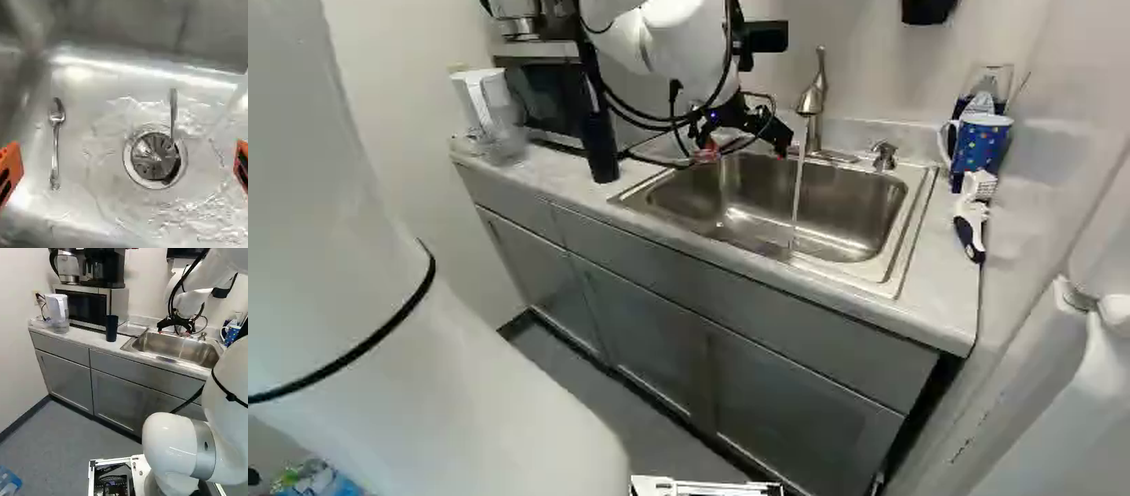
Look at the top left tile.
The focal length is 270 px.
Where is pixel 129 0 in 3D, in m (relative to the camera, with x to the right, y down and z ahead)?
(0.009, -0.181, 0.372)

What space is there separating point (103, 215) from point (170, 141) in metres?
0.165

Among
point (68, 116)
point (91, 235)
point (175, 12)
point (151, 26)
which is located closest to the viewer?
point (175, 12)

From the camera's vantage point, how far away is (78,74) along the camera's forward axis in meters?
0.496

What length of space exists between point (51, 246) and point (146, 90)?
29.7cm

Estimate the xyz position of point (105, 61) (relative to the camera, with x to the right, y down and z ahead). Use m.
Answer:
(-0.033, -0.118, 0.492)

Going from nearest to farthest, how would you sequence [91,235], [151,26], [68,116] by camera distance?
[151,26]
[91,235]
[68,116]

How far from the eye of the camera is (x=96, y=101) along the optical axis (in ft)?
1.613

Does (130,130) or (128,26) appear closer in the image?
(128,26)

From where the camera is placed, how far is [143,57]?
0.478 m

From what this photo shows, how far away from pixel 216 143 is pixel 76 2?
0.331 m

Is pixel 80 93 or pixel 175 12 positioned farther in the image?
pixel 80 93

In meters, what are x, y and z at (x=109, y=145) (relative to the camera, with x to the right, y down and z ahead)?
(-0.025, 0.036, 0.481)

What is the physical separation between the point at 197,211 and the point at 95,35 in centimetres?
33.8

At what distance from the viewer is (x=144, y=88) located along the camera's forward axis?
0.493 metres

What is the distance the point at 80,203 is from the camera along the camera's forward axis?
0.460 metres

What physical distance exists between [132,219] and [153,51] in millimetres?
282

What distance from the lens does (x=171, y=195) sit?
46.1 centimetres

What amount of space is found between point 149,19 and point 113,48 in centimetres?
9.8

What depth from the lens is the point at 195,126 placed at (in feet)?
1.573

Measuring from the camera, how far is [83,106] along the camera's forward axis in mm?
490

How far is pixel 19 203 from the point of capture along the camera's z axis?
0.455m

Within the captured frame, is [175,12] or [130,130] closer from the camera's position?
[175,12]
